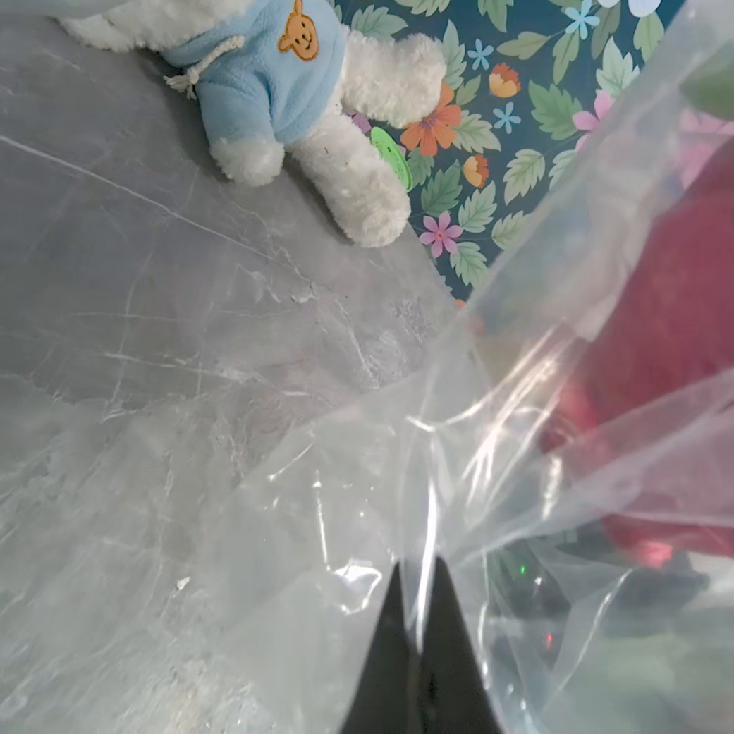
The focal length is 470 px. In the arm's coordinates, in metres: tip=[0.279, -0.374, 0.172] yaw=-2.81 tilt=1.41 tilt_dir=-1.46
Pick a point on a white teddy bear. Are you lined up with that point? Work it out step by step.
White teddy bear: pixel (272, 56)
Spot straight below the gripper: (49, 699)
Gap right in the picture ≈ -0.070 m (as if seen from straight overhead; perspective puts the point's pixel right of the landing spot)
Gap up in the picture ≈ 0.314 m
Picture right, in the arm's axes = (cos(yaw), sin(yaw)) = (cos(-2.81), sin(-2.81)) = (-0.946, -0.326)
Picture up, in the arm's axes = (-sin(yaw), cos(yaw)) = (0.326, -0.946)
Move = gap right × picture right + gap up × picture up = -0.070 × (-0.946, -0.326) + 0.314 × (0.326, -0.946) = (0.169, -0.274) m
Goal = tip + move = (0.279, -0.374) + (0.169, -0.274) = (0.448, -0.648) m
Distance to move = √(0.169² + (-0.274)²) = 0.322 m
Lined up (within 0.02 m)? 0.322 ≥ 0.02, so no
